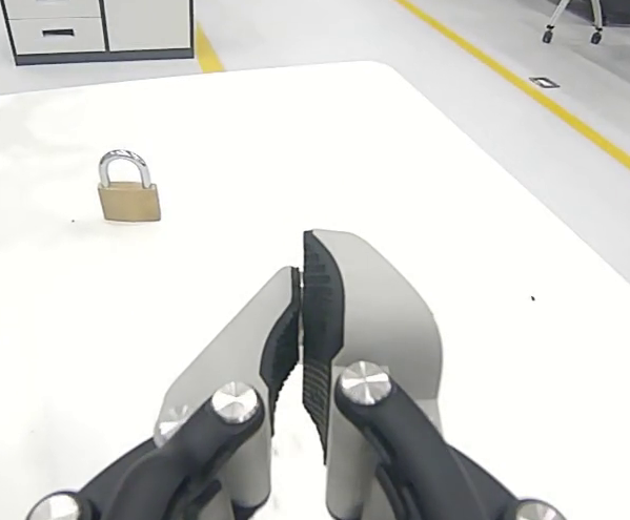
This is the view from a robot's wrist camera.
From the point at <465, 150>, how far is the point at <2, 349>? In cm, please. 44.8
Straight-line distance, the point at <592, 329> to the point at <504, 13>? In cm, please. 361.4
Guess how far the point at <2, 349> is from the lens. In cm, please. 29.9
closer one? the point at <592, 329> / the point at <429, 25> point at <592, 329>
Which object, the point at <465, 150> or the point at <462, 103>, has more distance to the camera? point at <462, 103>
